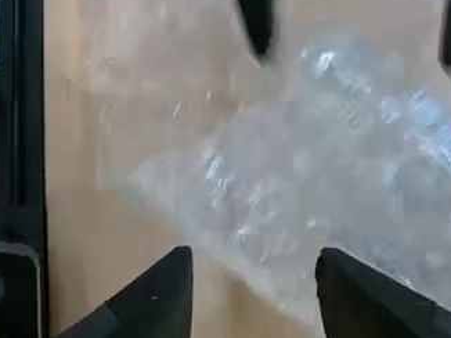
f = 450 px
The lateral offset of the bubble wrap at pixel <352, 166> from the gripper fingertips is thirty-one millimetres right.
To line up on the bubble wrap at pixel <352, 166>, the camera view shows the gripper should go up.
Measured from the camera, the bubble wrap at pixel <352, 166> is one hundred forty-six millimetres away.
